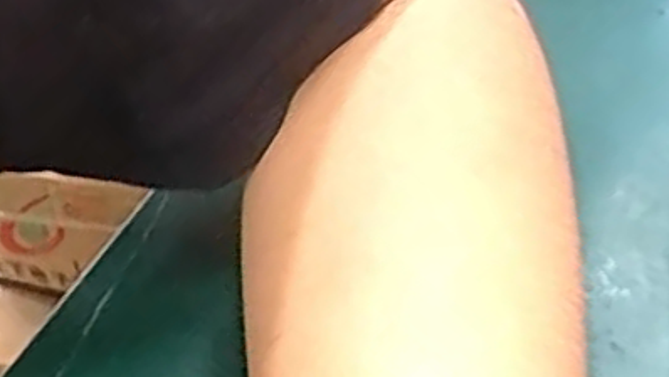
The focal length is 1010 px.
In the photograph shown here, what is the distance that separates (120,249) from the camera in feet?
1.009

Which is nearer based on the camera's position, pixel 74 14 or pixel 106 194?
pixel 74 14

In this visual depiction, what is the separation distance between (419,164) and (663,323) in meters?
0.099

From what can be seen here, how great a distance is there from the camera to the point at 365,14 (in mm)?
260

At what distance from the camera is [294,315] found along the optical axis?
0.218 meters

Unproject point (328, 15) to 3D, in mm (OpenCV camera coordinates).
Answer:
(-2, -42, 252)

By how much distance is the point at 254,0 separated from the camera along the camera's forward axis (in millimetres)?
239

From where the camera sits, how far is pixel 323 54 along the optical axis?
258mm

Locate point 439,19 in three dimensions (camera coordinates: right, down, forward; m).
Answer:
(0.027, -0.044, 0.271)

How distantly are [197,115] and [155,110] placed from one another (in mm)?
11

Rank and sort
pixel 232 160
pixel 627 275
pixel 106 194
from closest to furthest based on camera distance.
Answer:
pixel 232 160 → pixel 627 275 → pixel 106 194

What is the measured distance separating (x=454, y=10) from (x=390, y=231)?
0.080 m

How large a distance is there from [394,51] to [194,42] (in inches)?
2.14

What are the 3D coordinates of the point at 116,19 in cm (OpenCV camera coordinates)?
(-4.9, -3.8, 22.7)

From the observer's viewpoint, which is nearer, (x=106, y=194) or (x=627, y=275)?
(x=627, y=275)

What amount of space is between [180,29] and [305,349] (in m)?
0.079

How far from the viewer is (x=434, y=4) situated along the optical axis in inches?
10.82

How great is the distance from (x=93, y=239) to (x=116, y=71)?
410mm

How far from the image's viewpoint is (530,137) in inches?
9.86

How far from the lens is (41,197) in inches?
23.63

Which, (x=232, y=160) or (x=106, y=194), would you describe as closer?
(x=232, y=160)

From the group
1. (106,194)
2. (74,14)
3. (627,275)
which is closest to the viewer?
(74,14)

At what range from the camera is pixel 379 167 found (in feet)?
0.776
